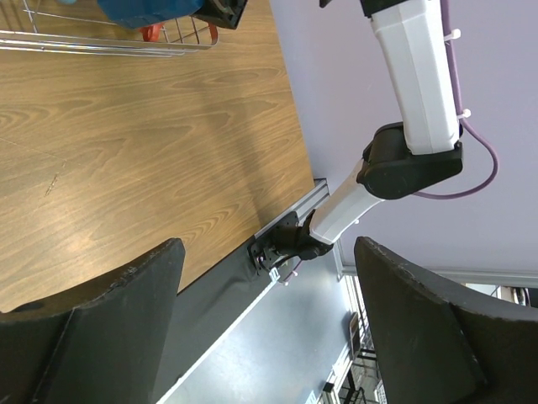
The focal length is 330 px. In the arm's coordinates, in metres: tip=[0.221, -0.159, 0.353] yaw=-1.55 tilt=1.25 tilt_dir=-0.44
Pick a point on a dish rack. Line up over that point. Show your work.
Dish rack: pixel (38, 25)
Going straight down, the gripper lands at: (14, 249)
Gap right in the picture ≈ 0.001 m
Gap up in the picture ≈ 0.265 m
Picture right, in the arm's axes = (cos(yaw), sin(yaw)) = (cos(-1.55), sin(-1.55)) = (0.021, -1.000)
Picture up, in the arm's axes = (-sin(yaw), cos(yaw)) = (1.000, 0.021)
Move = gap right × picture right + gap up × picture up = 0.001 × (0.021, -1.000) + 0.265 × (1.000, 0.021) = (0.265, 0.005) m
Target = tip + move = (0.221, -0.159) + (0.265, 0.005) = (0.486, -0.154) m
Distance to move = √(0.265² + 0.005²) = 0.265 m
Lined up already (within 0.02 m)? 0.265 ≥ 0.02, so no
